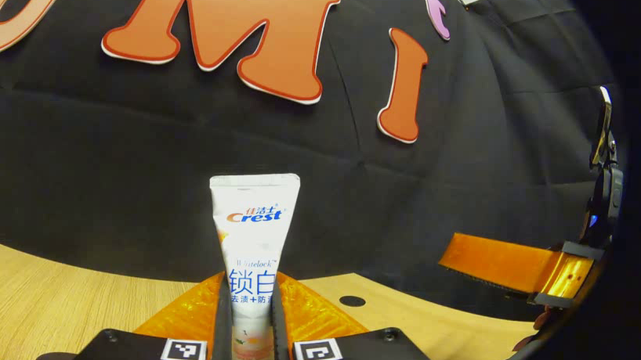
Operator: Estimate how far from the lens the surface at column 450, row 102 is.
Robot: About 0.675 m from the camera.
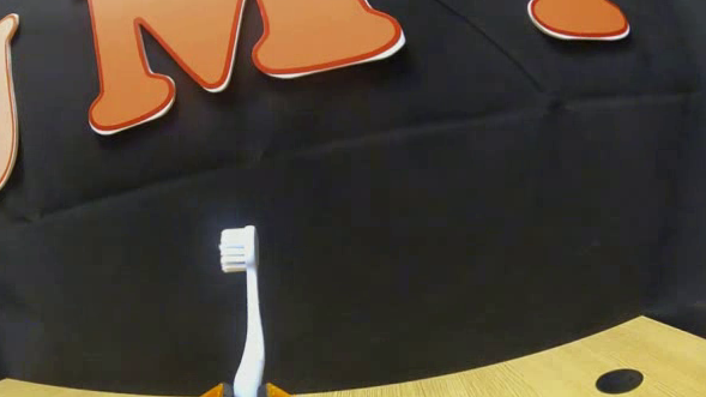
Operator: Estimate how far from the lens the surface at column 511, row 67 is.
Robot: About 0.350 m from the camera.
